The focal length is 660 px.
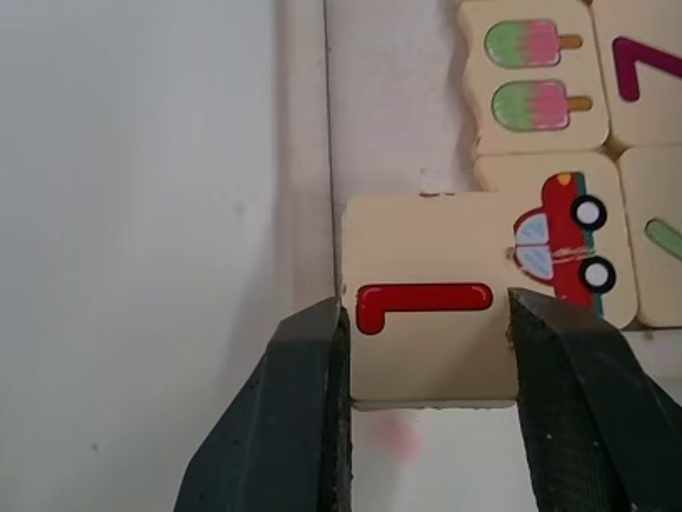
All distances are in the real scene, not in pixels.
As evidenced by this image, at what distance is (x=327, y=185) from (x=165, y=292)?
3.8 centimetres

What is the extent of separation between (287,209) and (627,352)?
76 millimetres

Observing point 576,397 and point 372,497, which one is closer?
point 576,397

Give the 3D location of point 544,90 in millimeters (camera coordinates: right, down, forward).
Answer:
(41, -34, 132)

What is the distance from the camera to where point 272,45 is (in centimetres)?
14.3

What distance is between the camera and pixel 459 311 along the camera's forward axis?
0.098 meters

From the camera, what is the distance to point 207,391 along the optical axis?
12.7cm

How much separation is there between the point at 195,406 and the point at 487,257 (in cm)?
6.2

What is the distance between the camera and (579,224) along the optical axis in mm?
124

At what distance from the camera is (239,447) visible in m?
0.068

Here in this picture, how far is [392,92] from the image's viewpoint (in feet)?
0.451

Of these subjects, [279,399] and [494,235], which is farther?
[494,235]

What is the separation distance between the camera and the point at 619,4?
5.34 inches

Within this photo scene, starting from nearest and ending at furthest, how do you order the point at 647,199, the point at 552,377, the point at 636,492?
1. the point at 636,492
2. the point at 552,377
3. the point at 647,199

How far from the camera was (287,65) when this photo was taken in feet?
0.463

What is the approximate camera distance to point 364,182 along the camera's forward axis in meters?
0.134

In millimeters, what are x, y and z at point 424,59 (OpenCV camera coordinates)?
(18, -42, 138)

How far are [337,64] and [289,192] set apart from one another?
0.030 metres

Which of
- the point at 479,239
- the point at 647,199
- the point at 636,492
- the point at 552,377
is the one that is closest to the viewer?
the point at 636,492

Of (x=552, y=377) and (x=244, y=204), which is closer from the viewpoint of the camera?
(x=552, y=377)

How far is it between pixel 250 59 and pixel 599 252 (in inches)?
3.24

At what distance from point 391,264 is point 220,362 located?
4.4 centimetres

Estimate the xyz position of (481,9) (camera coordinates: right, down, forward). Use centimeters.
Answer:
(3.0, -5.3, 13.9)
